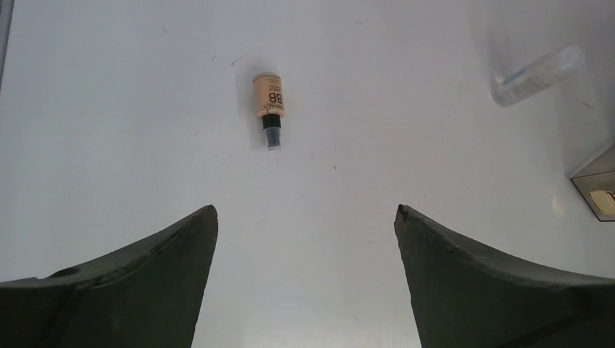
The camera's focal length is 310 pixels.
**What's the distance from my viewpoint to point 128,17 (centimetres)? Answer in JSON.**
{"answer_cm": 40.9}

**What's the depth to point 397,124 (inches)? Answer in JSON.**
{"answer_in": 17.7}

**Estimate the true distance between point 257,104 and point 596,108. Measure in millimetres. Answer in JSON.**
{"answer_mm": 566}

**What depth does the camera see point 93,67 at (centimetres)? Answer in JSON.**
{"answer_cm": 38.9}

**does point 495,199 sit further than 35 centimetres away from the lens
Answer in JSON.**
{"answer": true}

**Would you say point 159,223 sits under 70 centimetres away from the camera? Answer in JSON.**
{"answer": true}

